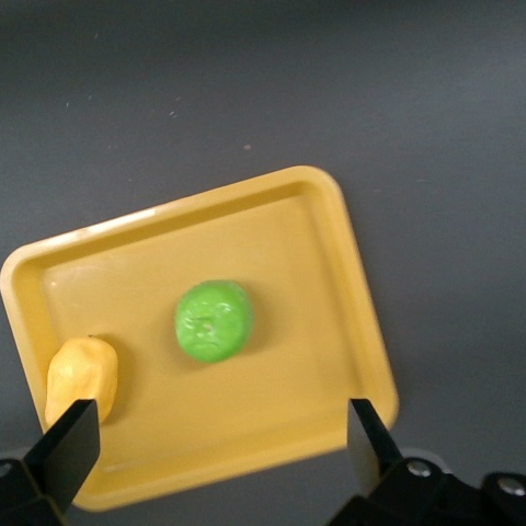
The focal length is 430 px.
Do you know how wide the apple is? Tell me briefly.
Measured across, the apple comes to 7.0 cm.

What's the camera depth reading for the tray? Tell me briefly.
The tray appears at a camera distance of 42.0 cm.

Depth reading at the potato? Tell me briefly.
From the lens, the potato is about 36.1 cm away.

